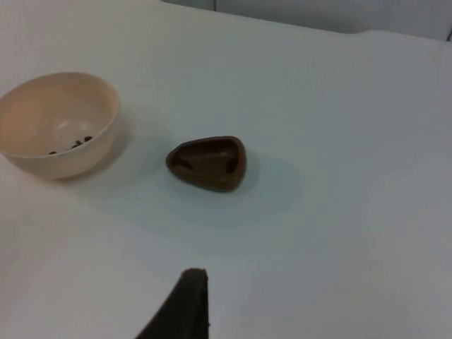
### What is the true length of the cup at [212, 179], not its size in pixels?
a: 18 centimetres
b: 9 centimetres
b

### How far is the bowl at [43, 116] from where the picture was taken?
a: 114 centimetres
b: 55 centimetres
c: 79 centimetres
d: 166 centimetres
b

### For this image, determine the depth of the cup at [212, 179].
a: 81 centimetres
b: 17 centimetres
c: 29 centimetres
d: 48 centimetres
d

